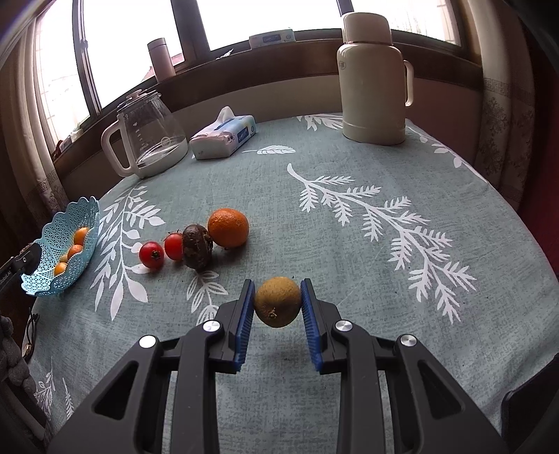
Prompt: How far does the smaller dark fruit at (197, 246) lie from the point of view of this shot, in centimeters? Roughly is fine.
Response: About 18 centimeters.

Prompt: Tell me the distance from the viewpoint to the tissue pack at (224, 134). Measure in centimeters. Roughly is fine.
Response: About 37 centimeters.

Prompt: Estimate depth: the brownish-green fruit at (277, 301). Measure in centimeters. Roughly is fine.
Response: About 11 centimeters.

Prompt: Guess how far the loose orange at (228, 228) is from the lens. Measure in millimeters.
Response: About 189 millimeters.

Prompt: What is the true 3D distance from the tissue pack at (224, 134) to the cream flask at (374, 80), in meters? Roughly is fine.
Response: About 0.29 meters.

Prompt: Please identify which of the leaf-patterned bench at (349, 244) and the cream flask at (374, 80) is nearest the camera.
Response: The leaf-patterned bench.

